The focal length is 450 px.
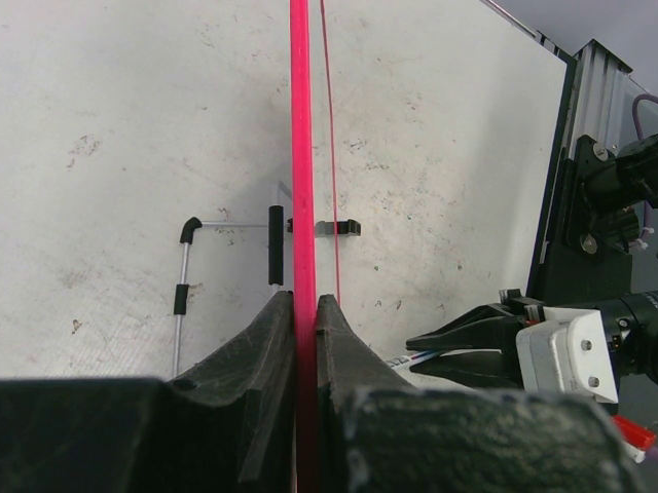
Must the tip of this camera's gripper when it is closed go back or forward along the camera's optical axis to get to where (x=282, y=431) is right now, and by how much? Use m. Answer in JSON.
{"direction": "back", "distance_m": 0.064}

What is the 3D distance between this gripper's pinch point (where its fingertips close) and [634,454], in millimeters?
192

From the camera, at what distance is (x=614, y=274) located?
1.981 feet

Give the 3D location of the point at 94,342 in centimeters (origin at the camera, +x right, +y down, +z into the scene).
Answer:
(-18.7, 7.7, 34.9)

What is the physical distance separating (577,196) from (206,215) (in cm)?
49.3

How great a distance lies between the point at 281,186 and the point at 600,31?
0.64 metres

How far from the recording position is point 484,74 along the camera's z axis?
2.057 ft

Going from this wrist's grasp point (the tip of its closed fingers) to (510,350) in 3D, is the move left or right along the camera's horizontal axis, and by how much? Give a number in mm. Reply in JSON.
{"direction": "right", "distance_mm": 128}

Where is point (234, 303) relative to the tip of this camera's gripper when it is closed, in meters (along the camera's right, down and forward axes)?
(-0.078, 0.033, 0.252)

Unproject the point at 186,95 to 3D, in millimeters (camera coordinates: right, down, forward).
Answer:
(-142, -151, 440)

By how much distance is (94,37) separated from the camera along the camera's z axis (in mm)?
421

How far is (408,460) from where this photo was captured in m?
0.03

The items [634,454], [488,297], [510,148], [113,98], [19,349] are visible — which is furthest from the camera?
[510,148]

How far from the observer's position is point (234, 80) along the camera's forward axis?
468 mm

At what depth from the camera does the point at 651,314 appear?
30.0 cm

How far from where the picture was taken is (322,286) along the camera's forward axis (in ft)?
1.44

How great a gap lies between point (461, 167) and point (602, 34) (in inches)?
16.69

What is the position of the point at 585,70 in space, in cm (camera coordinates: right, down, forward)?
(41.8, -28.7, 72.7)

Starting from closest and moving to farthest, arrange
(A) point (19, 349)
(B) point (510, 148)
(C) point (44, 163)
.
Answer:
(A) point (19, 349), (C) point (44, 163), (B) point (510, 148)

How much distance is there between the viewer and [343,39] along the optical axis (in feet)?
1.78

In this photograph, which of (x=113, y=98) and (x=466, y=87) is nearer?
(x=113, y=98)

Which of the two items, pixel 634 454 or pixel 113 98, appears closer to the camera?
pixel 634 454

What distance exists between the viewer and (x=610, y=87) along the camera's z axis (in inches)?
29.14

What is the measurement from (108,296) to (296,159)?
300 millimetres

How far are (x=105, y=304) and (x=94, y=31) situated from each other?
266 millimetres

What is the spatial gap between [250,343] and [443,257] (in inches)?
17.16

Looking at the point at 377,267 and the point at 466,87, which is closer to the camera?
the point at 377,267
